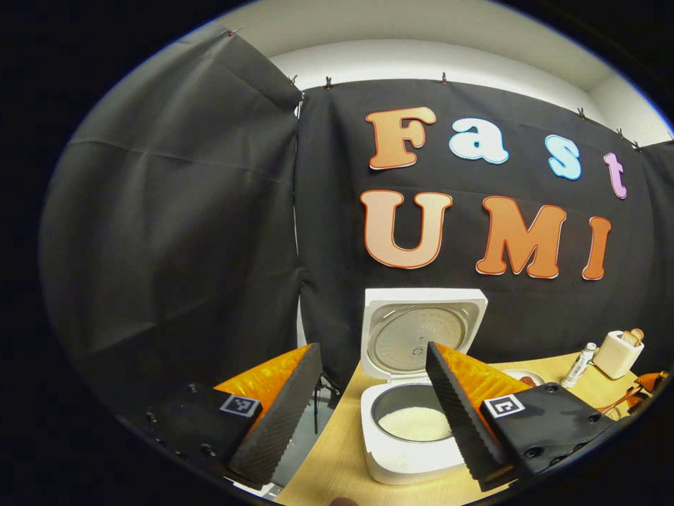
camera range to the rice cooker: 40.4 cm.
